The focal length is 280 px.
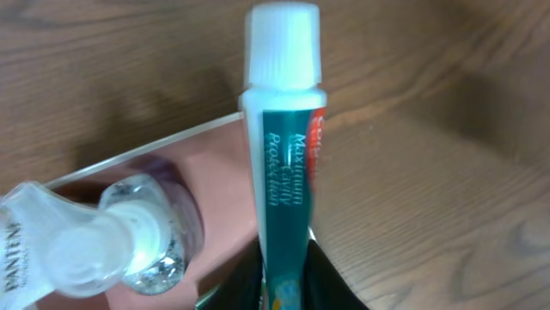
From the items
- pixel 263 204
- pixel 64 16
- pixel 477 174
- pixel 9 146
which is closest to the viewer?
pixel 263 204

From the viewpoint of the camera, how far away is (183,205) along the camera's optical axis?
0.227 m

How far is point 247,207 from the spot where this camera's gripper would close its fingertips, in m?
0.196

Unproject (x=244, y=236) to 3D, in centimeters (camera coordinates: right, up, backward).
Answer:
(-3.4, -8.2, -28.4)

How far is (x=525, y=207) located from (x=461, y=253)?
0.334 ft

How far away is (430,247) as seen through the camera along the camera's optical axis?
0.306 meters

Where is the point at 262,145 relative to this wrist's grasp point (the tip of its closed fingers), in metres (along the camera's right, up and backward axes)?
(-0.002, 0.036, 0.033)

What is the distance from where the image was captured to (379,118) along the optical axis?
321 millimetres

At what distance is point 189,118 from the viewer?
11.63 inches

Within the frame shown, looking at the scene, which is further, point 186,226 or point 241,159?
point 241,159

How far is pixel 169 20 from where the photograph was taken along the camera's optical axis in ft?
1.013

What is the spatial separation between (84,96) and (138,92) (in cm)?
5.4

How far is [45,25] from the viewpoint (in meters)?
0.292

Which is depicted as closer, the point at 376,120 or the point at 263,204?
the point at 263,204

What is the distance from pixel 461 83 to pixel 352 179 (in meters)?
0.187

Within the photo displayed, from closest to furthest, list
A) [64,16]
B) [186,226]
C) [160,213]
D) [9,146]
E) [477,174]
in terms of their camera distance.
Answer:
[160,213]
[186,226]
[9,146]
[64,16]
[477,174]

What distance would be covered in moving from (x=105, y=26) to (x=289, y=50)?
1.070ft

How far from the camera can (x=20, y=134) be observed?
0.273 meters

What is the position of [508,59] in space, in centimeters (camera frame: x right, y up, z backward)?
(29.5, 12.2, -35.3)

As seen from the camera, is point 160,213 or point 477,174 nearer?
point 160,213

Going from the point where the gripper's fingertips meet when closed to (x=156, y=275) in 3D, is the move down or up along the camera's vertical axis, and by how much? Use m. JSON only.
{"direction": "down", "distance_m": 0.042}

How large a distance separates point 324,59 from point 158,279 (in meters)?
0.273

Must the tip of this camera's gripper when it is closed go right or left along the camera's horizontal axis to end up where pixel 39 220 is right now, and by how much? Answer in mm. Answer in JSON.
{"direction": "left", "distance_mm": 99}

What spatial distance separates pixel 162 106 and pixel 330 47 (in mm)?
200

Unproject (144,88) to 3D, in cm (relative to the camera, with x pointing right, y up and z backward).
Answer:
(-14.1, 7.1, -29.5)

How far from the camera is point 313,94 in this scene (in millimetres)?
62

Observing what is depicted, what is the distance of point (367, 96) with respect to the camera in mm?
323
